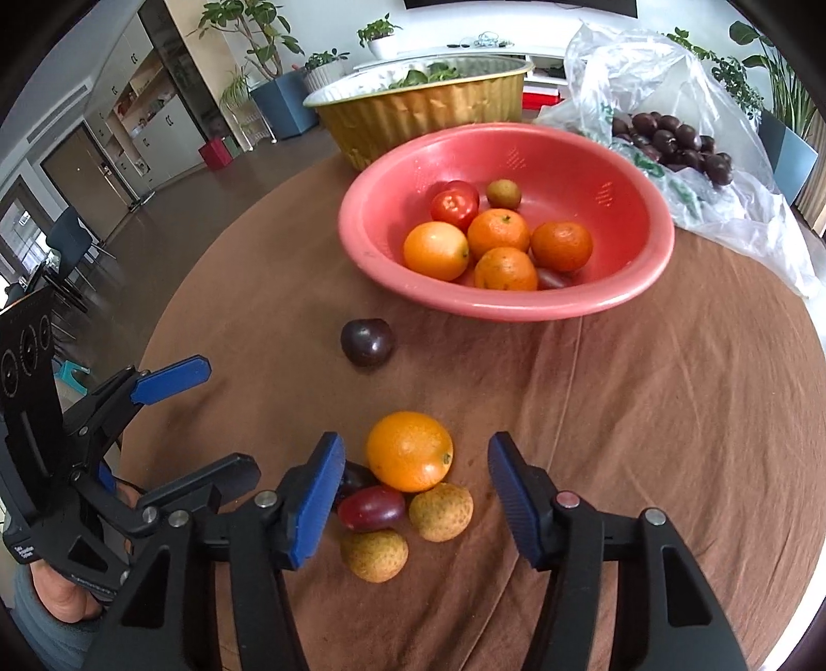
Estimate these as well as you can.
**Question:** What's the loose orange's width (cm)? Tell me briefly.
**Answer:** The loose orange: about 3.6 cm.

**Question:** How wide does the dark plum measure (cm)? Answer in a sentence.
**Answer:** It's about 3.0 cm across.

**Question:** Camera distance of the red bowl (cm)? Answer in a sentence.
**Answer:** I'd estimate 11.0 cm.

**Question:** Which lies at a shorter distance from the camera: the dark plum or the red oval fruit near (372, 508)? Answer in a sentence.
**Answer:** It's the red oval fruit.

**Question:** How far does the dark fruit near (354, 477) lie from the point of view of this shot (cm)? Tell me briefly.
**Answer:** About 13.1 cm.

